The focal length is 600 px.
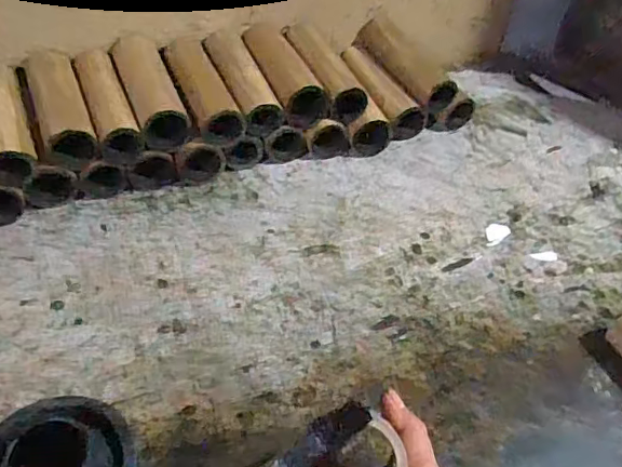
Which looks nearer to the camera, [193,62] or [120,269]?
[120,269]

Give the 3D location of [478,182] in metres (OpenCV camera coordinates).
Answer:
(0.215, -0.066, 0.769)

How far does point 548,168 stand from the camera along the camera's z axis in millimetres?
796

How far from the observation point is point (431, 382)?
1.829 ft

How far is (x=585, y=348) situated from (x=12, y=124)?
0.626m

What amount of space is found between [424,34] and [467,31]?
0.227ft

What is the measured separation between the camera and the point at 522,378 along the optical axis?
0.566 metres

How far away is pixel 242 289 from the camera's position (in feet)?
2.034

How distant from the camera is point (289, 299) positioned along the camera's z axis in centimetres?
61.6

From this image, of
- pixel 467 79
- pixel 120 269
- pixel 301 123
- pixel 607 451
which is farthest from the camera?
pixel 467 79

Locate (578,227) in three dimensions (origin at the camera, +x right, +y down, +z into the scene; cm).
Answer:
(32.0, -0.7, 72.1)

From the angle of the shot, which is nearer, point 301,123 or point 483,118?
point 301,123

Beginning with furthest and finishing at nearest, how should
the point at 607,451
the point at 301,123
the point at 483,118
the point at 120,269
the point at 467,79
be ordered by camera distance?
the point at 467,79 > the point at 483,118 > the point at 301,123 > the point at 120,269 > the point at 607,451

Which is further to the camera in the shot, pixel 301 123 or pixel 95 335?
pixel 301 123

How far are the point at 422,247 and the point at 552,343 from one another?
169 millimetres

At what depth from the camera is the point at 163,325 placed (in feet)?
1.894

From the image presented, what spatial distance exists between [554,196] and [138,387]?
0.545m

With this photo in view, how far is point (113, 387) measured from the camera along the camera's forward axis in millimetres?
522

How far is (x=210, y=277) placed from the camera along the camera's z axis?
0.627 metres

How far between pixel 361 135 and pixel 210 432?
1.394 ft

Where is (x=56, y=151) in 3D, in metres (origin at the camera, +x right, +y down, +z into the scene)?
(-0.270, -0.087, 0.638)

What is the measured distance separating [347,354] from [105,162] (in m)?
0.339

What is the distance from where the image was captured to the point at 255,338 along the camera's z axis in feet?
1.889
